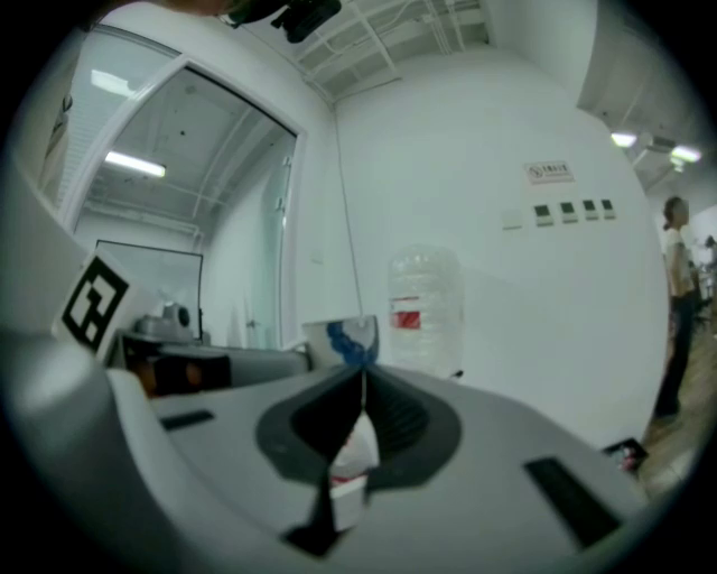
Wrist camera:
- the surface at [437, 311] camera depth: 45.3 centimetres.
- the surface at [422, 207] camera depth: 72.8 centimetres.
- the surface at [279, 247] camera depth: 81.2 centimetres.
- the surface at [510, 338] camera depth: 50.5 centimetres.
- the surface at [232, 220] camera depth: 213.2 centimetres.
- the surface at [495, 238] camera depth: 56.5 centimetres.
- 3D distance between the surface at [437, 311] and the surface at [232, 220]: 294.8 centimetres.
